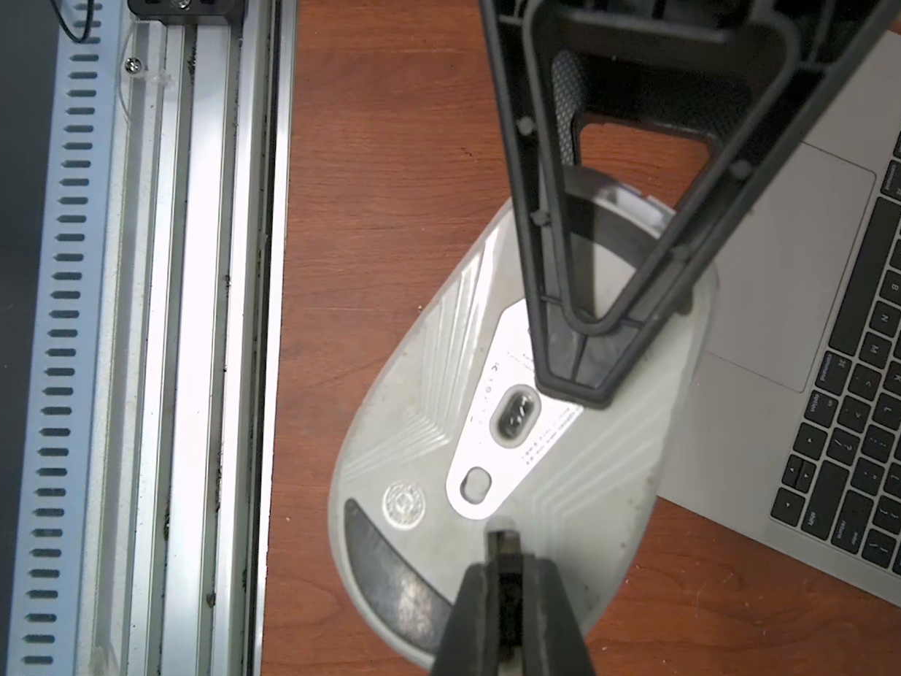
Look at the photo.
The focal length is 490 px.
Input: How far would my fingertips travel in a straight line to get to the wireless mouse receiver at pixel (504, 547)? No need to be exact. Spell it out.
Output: one centimetre
